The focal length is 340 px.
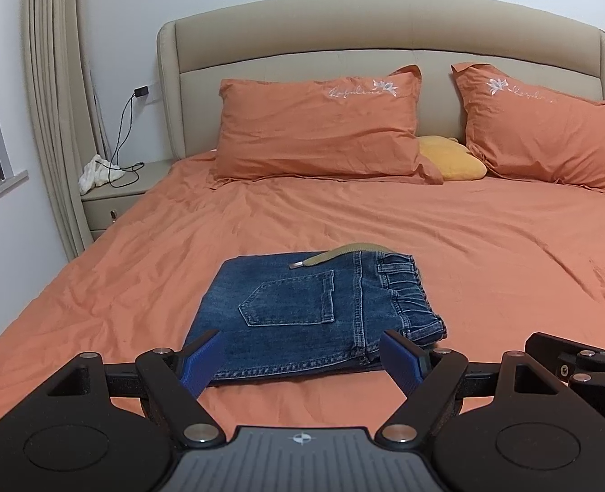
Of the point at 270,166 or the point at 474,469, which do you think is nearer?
the point at 474,469

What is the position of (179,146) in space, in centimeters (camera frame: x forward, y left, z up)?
(126.9, 50.6, 41.3)

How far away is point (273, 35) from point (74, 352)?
116.6 centimetres

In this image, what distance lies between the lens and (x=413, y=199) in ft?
2.611

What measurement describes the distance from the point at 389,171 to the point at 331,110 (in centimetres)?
24.4

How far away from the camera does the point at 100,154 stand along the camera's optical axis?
4.580ft

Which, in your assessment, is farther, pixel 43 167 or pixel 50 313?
pixel 43 167

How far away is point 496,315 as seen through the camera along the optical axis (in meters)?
0.443

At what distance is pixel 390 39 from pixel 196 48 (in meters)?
0.742

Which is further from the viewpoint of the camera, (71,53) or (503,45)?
(71,53)

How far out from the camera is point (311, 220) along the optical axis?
2.428 feet

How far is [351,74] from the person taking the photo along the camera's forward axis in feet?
3.446

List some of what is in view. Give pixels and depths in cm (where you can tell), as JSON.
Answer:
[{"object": "black charger cable", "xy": [122, 142]}, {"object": "white cloth", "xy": [97, 172], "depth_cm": 127.8}, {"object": "olive drawstring", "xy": [326, 256], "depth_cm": 53.8}, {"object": "yellow cushion", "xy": [451, 158], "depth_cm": 90.8}]

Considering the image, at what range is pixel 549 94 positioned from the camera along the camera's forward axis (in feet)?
2.751

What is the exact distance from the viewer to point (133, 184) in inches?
48.66

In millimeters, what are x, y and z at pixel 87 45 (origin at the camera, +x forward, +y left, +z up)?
(1161, 1039, 984)

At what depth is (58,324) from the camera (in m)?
0.493

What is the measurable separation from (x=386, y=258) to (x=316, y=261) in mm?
114
